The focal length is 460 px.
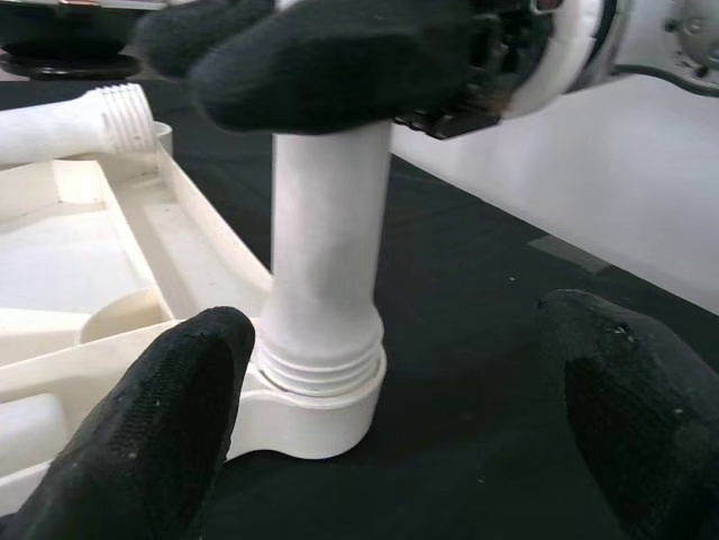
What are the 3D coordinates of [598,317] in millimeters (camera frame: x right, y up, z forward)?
(42, -8, 81)

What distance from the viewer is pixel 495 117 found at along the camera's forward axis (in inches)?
5.69

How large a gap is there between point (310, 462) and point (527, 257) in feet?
0.890

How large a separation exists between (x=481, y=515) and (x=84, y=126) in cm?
36.9

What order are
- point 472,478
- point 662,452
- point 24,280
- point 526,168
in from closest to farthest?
1. point 662,452
2. point 472,478
3. point 24,280
4. point 526,168

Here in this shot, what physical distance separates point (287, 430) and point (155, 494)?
138 mm

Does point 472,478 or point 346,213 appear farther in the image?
point 472,478

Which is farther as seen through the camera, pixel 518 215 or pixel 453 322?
pixel 518 215

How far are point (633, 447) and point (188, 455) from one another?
6.7 centimetres

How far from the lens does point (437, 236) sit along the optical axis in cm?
40.7

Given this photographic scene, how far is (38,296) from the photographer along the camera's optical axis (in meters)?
0.275

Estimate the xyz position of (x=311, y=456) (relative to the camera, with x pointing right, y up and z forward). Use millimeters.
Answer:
(-23, -81, 199)

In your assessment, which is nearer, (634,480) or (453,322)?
(634,480)

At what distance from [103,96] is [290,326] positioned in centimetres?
28.6

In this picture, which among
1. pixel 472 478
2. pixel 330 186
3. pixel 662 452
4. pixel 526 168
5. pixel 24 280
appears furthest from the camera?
pixel 526 168

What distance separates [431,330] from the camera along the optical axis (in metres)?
0.291

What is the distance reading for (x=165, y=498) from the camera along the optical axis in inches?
2.46

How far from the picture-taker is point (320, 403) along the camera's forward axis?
18.8 cm

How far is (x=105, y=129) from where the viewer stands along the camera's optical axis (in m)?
0.351

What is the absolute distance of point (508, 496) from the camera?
0.197 metres

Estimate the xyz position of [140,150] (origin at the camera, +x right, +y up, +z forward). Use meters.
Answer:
(-0.186, 0.101, 0.380)

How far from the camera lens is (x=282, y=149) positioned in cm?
15.2

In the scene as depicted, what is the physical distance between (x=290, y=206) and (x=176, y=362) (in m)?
0.095
